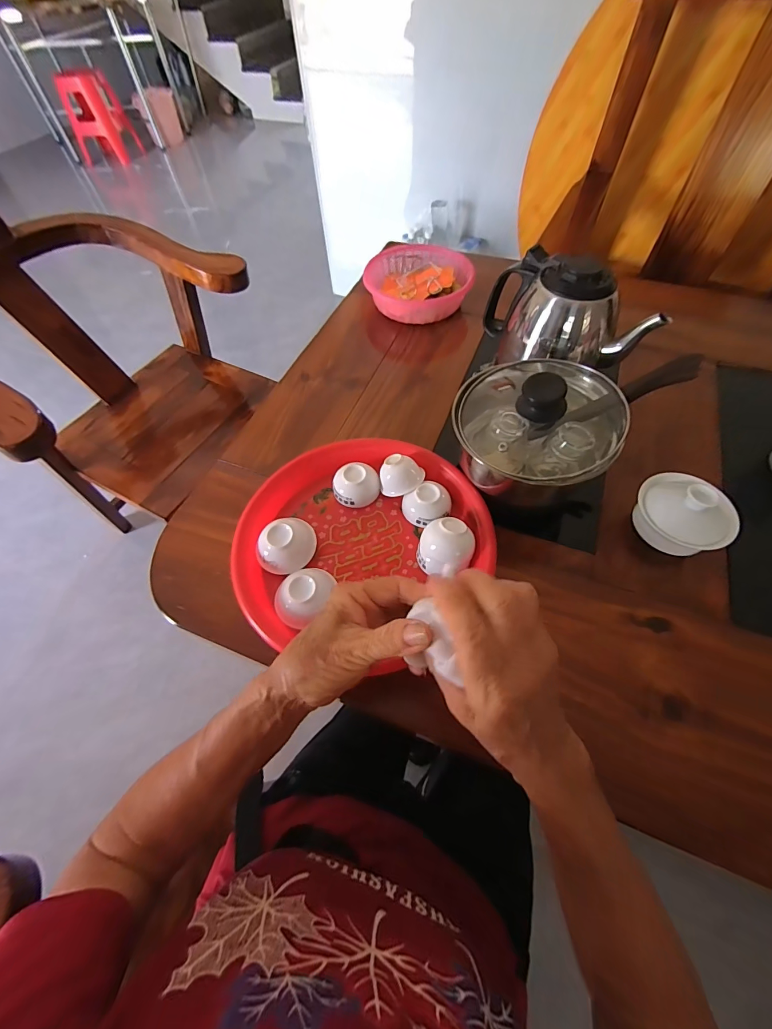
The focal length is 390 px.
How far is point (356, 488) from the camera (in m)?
0.424
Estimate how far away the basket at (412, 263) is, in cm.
62.9
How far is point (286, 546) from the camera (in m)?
0.380
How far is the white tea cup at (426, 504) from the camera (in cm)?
42.1
